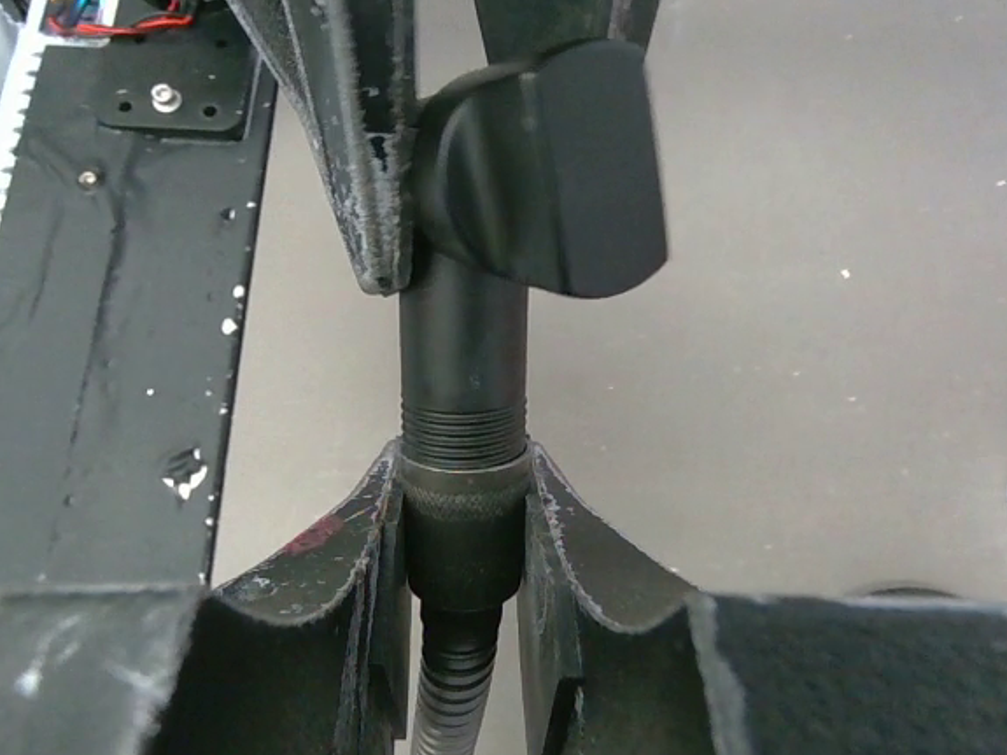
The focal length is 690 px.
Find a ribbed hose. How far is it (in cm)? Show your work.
Location: (461, 642)
Edge pixels: (419, 691), (486, 697)
Size in pixels = √((486 - 419)² + (697 - 691)²) = 67 px
Actual size ≈ 1.2 cm
Depth = focal length · actual size / size in pixels = 690 · 1.2 / 67 = 12.4 cm
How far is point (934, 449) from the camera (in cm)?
31.1
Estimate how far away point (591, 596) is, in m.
0.07
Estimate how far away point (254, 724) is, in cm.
4.8
